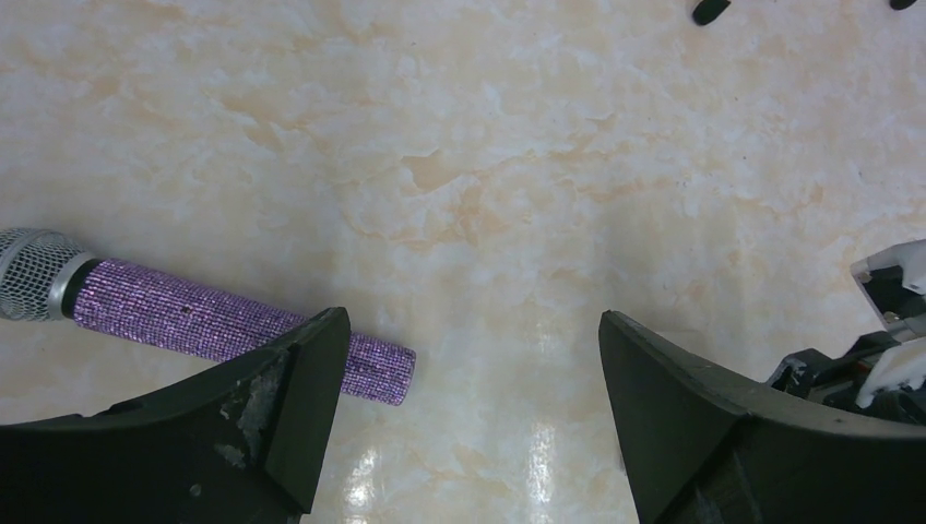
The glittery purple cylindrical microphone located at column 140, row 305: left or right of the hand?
Left
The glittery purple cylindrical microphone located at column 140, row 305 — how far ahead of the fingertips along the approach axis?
6.1 centimeters
